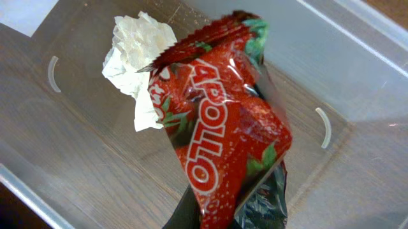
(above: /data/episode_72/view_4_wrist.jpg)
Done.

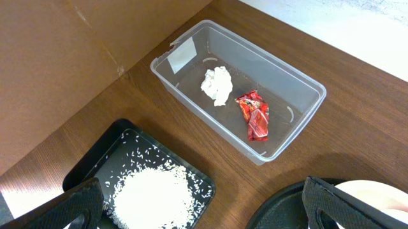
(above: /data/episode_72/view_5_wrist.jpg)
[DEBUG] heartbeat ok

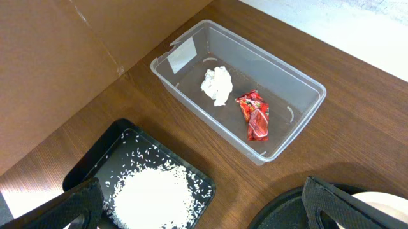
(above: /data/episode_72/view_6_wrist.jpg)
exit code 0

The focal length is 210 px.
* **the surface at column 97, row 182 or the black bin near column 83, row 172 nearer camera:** The surface at column 97, row 182.
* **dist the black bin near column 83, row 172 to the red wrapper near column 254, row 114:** 0.378 meters.
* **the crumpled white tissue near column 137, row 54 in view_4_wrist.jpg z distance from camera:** 0.165 meters.
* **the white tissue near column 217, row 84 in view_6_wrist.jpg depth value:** 0.484 meters.
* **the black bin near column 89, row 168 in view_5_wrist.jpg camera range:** 0.448 meters.
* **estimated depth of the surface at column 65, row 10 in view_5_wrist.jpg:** 0.371 meters.
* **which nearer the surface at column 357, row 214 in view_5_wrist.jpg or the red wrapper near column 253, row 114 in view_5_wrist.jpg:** The surface at column 357, row 214 in view_5_wrist.jpg.
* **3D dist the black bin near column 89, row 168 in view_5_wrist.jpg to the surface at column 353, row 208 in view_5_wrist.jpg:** 0.494 meters.
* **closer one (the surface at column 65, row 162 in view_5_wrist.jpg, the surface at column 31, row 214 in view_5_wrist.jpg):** The surface at column 31, row 214 in view_5_wrist.jpg.
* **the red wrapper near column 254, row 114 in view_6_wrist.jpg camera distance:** 0.435 meters.
